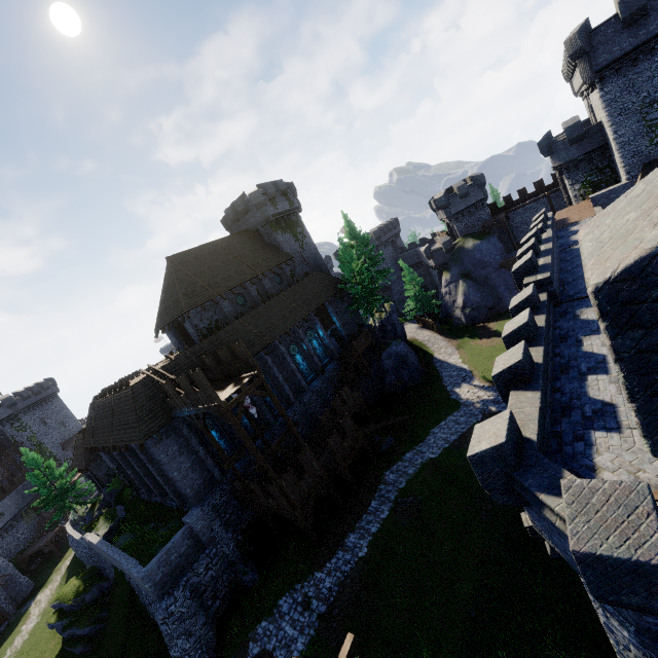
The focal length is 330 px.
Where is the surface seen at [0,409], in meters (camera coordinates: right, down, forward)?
(-53.67, 13.19, 53.75)

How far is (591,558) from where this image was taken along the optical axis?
5922 mm

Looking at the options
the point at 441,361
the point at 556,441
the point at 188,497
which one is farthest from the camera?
the point at 441,361

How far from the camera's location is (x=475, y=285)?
45344 millimetres

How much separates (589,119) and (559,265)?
3067 cm

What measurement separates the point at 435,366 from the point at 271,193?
28.4 meters

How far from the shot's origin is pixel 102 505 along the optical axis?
33.3 meters

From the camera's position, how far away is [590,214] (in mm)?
29062

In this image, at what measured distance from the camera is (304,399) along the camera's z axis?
3084cm

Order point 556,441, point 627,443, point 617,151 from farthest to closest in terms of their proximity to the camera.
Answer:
point 617,151, point 556,441, point 627,443

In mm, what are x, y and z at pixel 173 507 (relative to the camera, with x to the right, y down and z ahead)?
(-11444, 13106, 24172)

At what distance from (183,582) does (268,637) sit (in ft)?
20.2

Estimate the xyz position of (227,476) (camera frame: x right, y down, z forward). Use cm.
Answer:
(-740, 1078, 2405)

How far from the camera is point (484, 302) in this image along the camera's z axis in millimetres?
44594

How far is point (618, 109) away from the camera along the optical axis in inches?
1062

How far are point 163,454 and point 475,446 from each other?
2000 centimetres

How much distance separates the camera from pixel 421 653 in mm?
15102

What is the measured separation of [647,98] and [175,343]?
148ft

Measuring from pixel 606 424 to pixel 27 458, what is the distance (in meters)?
43.2

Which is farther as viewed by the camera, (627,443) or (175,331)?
(175,331)

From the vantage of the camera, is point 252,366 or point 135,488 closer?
point 252,366

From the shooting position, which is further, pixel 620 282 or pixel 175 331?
pixel 175 331

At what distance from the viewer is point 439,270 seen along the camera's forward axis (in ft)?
170
